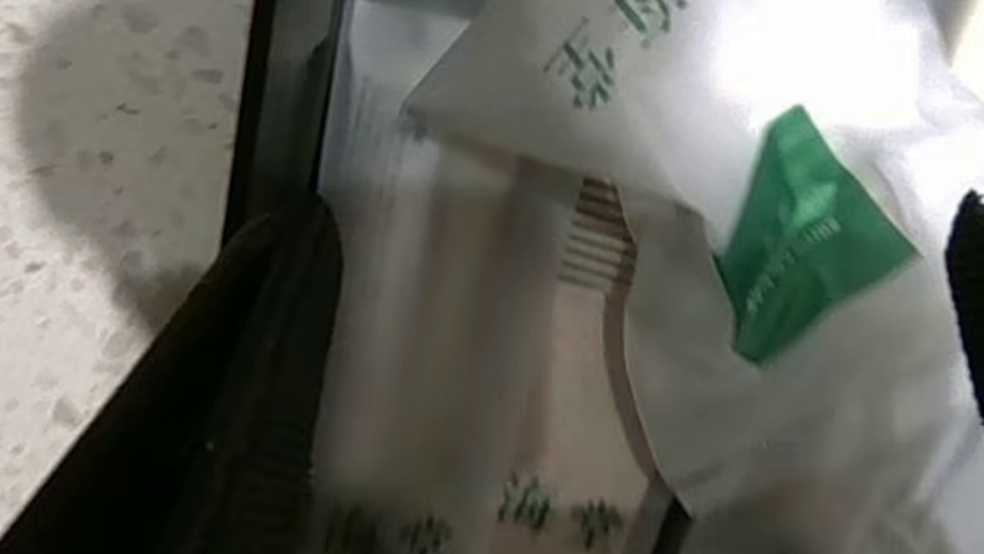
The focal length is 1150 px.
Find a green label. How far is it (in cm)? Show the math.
Pixel: (822, 246)
Endpoints: (723, 286), (856, 180)
Size in pixels = √((856 - 723)² + (286 - 180)²) = 170 px
Physical size ≈ 2.1 cm
Distance = focal length × physical size / size in pixels = 1150 × 2.1 / 170 = 14.2 cm
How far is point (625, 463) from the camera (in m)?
0.18
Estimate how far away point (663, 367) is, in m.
0.16
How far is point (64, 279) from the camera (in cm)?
19.2
